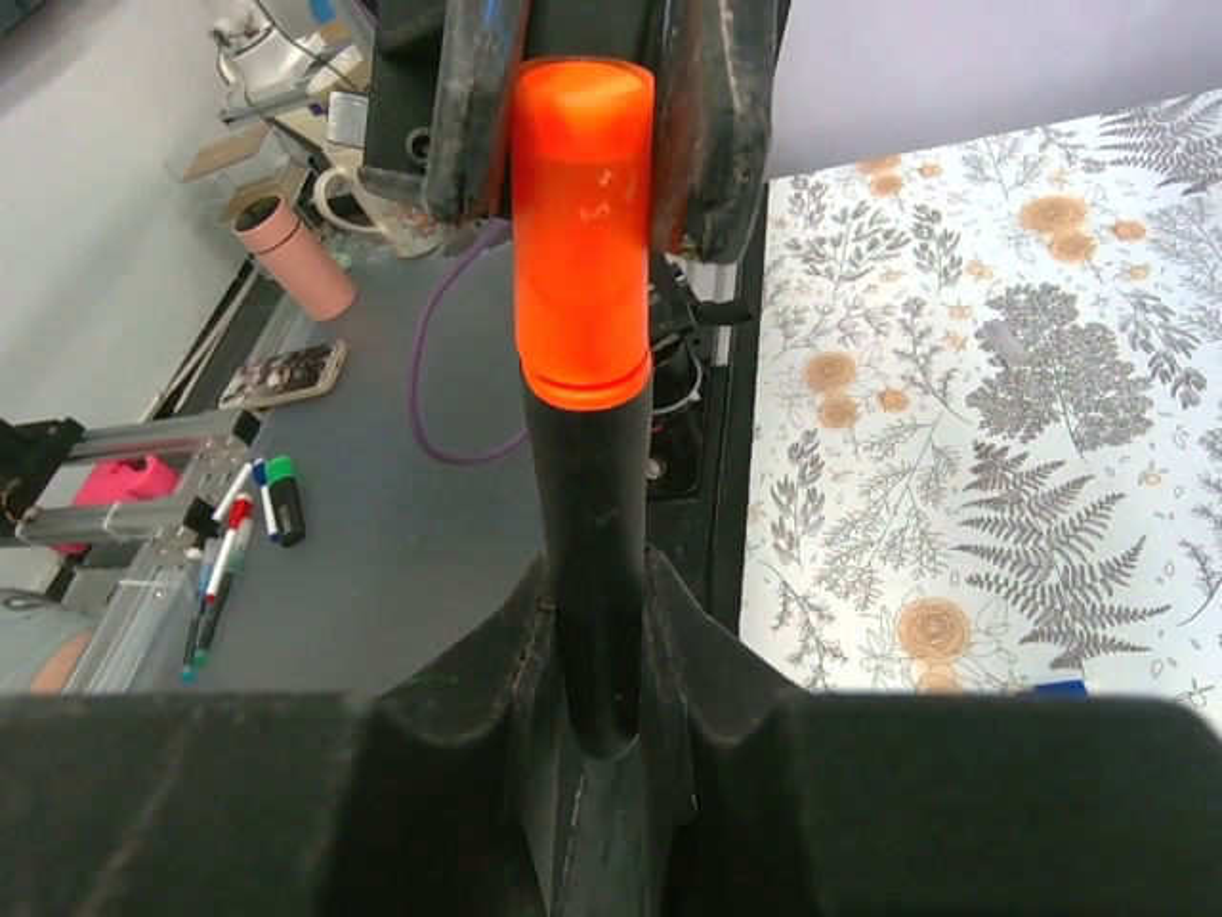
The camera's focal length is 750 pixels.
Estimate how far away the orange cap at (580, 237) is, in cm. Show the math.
True size ≈ 3.5 cm
Edges: (578, 409), (583, 60)
Size in pixels = √((583 - 578)² + (409 - 60)²) = 349 px
Depth = focal length × true size / size in pixels = 750 × 3.5 / 349 = 7.5 cm
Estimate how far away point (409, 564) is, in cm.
60.5
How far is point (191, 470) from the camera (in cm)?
78.7
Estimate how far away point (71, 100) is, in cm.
207.5
